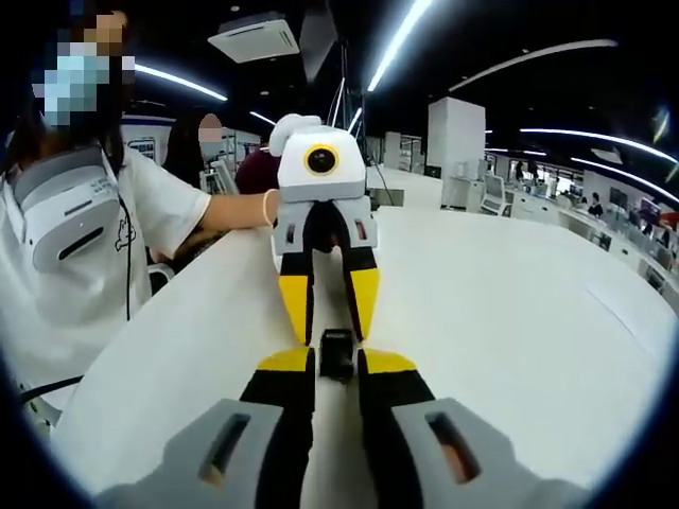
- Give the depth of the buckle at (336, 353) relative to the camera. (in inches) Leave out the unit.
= 4.9
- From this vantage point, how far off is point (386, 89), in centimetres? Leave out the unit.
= 412.7
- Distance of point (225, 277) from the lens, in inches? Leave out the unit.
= 8.7
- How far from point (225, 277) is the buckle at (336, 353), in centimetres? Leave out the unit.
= 15.9
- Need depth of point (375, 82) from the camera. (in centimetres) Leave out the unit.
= 363.7
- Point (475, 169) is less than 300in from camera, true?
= yes
